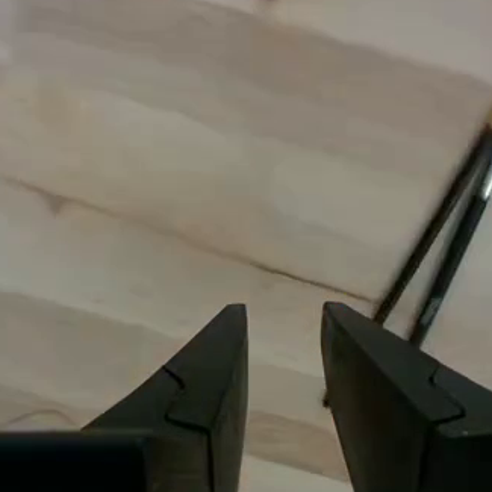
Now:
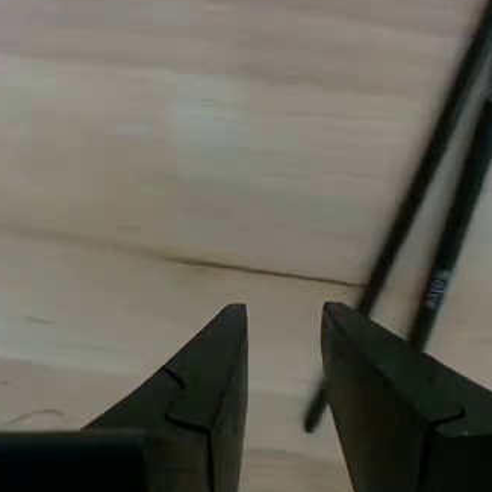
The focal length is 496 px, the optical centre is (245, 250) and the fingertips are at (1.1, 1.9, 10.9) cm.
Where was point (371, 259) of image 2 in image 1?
[389, 285]
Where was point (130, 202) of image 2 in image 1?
[231, 219]
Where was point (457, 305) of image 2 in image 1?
[442, 329]
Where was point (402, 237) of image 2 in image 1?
[410, 274]
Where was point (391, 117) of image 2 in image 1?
[410, 196]
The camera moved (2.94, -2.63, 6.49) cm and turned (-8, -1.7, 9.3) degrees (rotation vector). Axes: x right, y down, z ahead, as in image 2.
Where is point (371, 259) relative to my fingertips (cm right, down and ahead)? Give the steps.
Same point in image 1: (389, 285)
Lens distortion: small
With the camera's turn undone = (389, 285) rotated by (8, 1.7, -9.3) degrees = (404, 191)
Disparity in y = 191 − 259 = -68 px
Pixels from centre = 191 − 250 = -59 px
Depth = (focal length × move down − pixels from centre × move ahead) ÷ disparity = (496 × (-2.63) − (-59) × 6.49) ÷ (-68) = (-1304.48 − (-382.91)) ÷ (-68) = -921.57 ÷ (-68) = 13.6 cm
Right of the camera = (x − centre x) × depth ÷ focal length = (371 − 245) × 13.6 ÷ 496 = 3.5 cm
Down from the camera = (y − centre y) × depth ÷ focal length = (259 − 250) × 13.6 ÷ 496 = 0.2 cm
From the fingertips = (right, down, depth) − fingertips = (3.5, 0.2, 13.6) − (1.1, 1.9, 10.9) = (2.4, -1.7, 2.7) cm
Between the fingers? no
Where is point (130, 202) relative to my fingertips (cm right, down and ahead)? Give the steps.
Same point in image 1: (231, 219)
Lens distortion: small
With the camera's turn undone = (231, 219) rotated by (8, 1.7, -9.3) degrees = (235, 150)
Disparity in x = 235 − 130 = 105 px
Pixels from centre = 235 − 245 = -10 px
Depth = (focal length × move right − pixels from centre × move ahead) ÷ disparity = (496 × 2.94 − (-10) × 6.49) ÷ 105 = (1458.24 − (-64.9)) ÷ 105 = 1523.14 ÷ 105 = 14.5 cm
Right of the camera = (x − centre x) × depth ÷ focal length = (130 − 245) × 14.5 ÷ 496 = -3.4 cm
Down from the camera = (y − centre y) × depth ÷ focal length = (202 − 250) × 14.5 ÷ 496 = -1.4 cm
From the fingertips = (right, down, depth) − fingertips = (-3.4, -1.4, 14.5) − (1.1, 1.9, 10.9) = (-4.5, -3.3, 3.6) cm
Between the fingers? no
